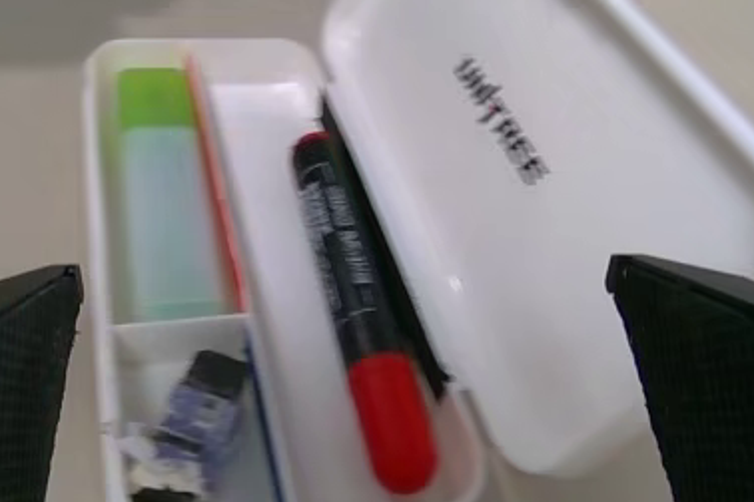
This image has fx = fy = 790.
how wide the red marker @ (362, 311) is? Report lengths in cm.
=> Somewhere near 1.5 cm.
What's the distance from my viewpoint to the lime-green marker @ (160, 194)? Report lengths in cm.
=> Its depth is about 23.6 cm.
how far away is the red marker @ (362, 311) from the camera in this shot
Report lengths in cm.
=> Estimated at 20.5 cm.
